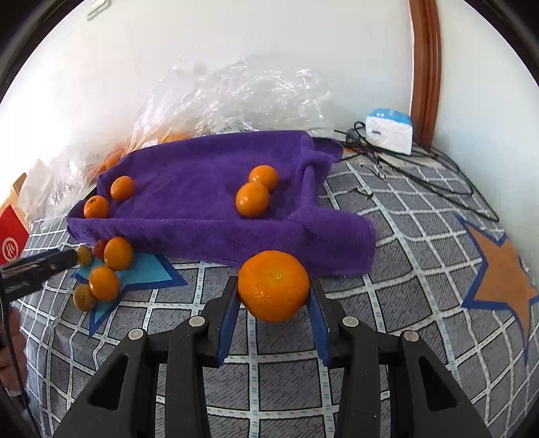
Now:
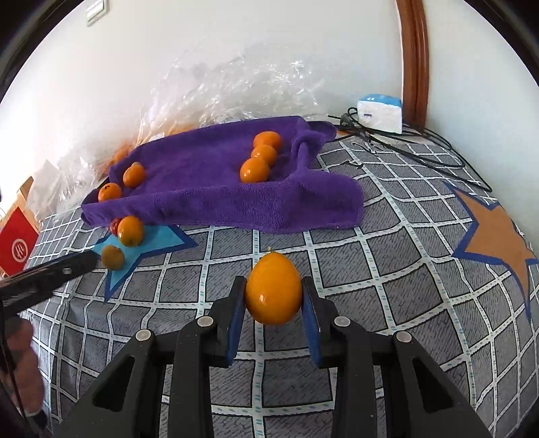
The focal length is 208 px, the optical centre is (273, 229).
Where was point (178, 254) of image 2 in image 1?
[165, 292]
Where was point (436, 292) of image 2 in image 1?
[443, 353]
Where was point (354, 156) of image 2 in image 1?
[363, 182]
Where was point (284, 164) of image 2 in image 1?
[286, 189]
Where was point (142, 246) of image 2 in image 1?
[128, 276]
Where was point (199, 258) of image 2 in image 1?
[188, 301]
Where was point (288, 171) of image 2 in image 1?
[291, 199]
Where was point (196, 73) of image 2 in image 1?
[195, 75]
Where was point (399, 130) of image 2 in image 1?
[408, 151]
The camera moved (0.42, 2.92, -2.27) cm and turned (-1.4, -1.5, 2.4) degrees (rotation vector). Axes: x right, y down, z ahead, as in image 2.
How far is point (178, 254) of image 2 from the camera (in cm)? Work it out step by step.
Match in image 1: (165, 292)
Lens distortion: too large to triangulate
Depth ≈ 17.6 cm
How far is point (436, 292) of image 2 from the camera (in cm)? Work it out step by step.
Match in image 1: (443, 353)
Lens distortion: too large to triangulate
Depth ≈ 10.2 cm
